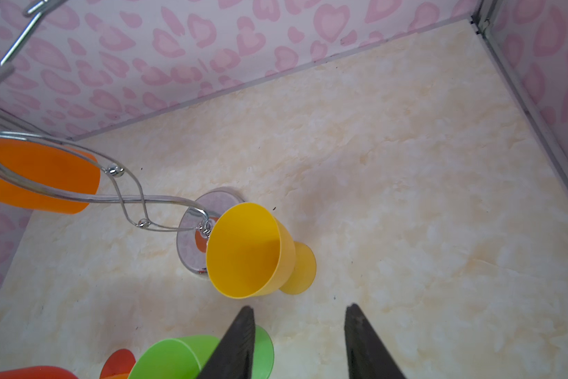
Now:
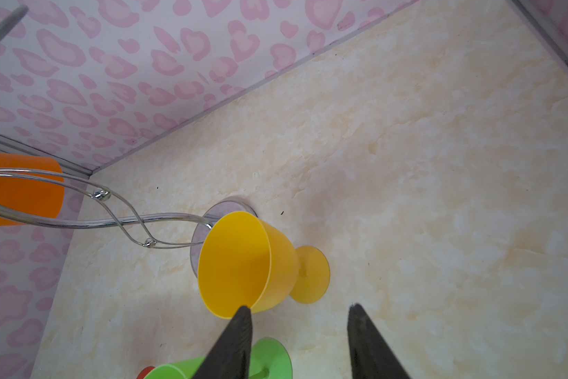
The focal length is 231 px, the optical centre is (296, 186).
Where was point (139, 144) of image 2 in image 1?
[121, 120]
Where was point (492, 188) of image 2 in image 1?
[460, 206]
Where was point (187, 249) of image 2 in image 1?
[173, 234]
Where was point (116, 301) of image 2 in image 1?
[86, 281]
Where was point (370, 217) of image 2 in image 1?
[356, 220]
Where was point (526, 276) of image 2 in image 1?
[480, 281]
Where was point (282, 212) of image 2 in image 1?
[274, 208]
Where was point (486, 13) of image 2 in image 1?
[468, 57]
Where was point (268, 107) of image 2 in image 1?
[267, 105]
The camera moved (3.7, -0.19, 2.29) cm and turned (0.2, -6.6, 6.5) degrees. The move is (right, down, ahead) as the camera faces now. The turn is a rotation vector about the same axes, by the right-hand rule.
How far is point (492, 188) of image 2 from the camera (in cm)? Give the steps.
Match in image 1: (460, 206)
Lens distortion: small
Corrected for the turn = (460, 206) rotated by (-0.2, 6.6, -6.5) degrees = (505, 187)
Shift in x = 505 - 492 = 13 px
Pixels from centre = 505 - 296 = 209 px
Depth = (focal length * move right - pixels from centre * move ahead) / shift = (231 * 3.7 - 209 * 2.29) / 13 = (854.7 - 478.61) / 13 = 376.09 / 13 = 28.9 cm
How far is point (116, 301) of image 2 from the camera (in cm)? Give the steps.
Match in image 1: (86, 281)
Lens distortion: small, but non-square pixels can throw off triangulation
Depth by eye ≈ 50.2 cm
